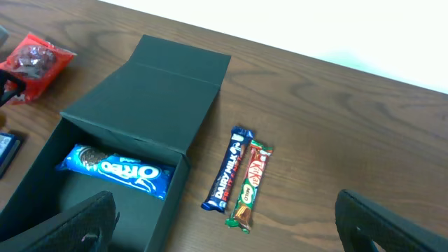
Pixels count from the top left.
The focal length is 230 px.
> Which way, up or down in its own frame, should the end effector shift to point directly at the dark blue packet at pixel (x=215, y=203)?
down
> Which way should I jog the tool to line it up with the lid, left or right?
left
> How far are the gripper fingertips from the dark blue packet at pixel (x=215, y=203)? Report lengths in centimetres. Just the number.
26.9
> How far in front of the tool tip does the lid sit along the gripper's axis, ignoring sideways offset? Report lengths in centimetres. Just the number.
29.0
